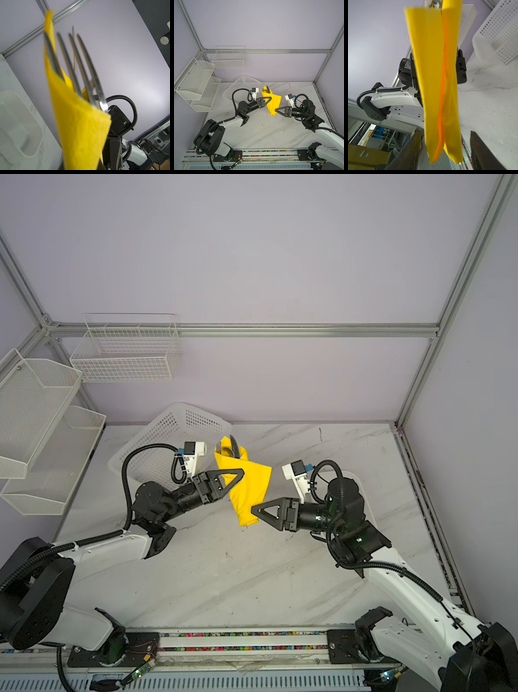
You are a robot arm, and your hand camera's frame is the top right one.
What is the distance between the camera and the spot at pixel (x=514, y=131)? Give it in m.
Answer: 0.255 meters.
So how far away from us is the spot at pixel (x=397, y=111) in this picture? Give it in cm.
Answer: 43.2 centimeters.
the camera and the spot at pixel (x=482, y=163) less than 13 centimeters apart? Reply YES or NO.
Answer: YES.
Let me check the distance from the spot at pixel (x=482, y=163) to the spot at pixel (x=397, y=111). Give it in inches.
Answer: 16.4 inches.
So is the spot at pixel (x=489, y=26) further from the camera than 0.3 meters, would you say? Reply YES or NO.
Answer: YES.
